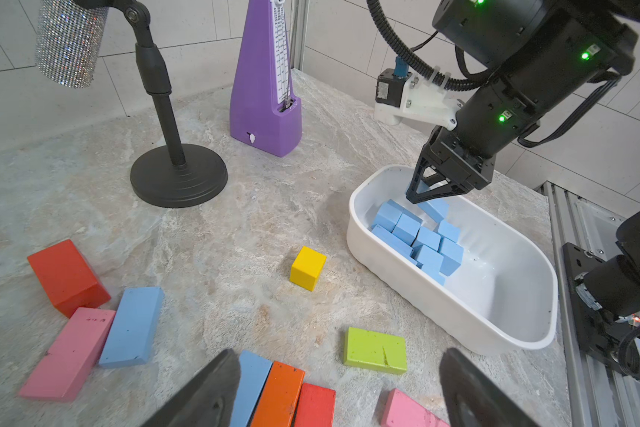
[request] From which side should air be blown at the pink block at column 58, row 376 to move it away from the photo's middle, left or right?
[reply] Right.
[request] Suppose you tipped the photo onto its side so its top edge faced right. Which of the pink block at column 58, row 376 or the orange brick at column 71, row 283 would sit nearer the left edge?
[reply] The pink block.
